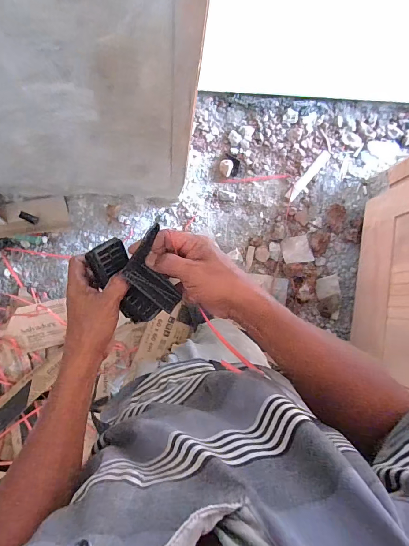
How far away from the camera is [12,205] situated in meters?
1.207

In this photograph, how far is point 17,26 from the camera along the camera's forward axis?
472 mm

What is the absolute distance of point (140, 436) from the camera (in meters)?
0.363

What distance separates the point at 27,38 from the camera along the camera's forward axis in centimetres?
49.6

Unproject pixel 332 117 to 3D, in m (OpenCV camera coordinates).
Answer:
(0.537, -0.650, 1.415)

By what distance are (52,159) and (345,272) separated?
3.765 feet

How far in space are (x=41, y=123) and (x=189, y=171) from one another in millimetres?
661

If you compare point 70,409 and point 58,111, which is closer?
point 70,409

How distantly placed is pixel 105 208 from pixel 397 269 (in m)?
1.014

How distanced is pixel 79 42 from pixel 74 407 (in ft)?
1.682

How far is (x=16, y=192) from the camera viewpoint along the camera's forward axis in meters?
1.179

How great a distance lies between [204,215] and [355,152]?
707 millimetres

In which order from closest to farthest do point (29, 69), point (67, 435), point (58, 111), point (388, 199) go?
point (67, 435) < point (29, 69) < point (58, 111) < point (388, 199)

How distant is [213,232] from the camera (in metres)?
1.337

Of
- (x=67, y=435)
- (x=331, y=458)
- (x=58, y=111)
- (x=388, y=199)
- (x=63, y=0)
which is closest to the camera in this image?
(x=331, y=458)

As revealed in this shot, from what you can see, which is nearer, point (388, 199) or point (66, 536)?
point (66, 536)

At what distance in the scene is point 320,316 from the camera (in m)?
1.383

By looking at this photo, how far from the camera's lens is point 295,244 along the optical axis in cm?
133.9

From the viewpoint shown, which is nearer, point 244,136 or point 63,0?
point 63,0

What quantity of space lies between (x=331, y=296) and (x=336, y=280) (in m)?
0.068

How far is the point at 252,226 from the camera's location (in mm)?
1356

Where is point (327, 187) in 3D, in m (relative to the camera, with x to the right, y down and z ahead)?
(0.507, -0.354, 1.394)

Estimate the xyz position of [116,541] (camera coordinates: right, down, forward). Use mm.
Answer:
(-57, 173, 217)
